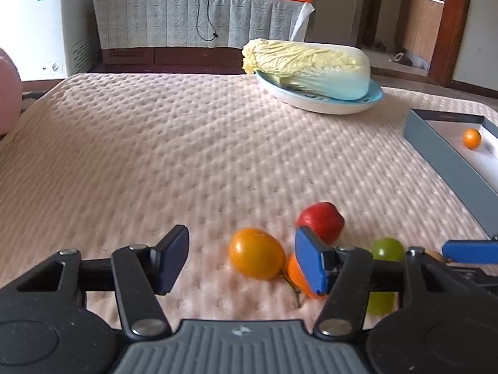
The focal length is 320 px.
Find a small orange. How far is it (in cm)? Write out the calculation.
Position in the image: (256, 255)
Edge pixels: (231, 238), (280, 270)
Apparent size = √((280 − 231)² + (270 − 238)²) = 59 px
Actual size ≈ 3.9 cm
Depth = focal length × actual size / apparent size = 320 × 3.9 / 59 = 21.2 cm
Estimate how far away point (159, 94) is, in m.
0.448
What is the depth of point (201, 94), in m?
0.454
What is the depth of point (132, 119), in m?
0.377
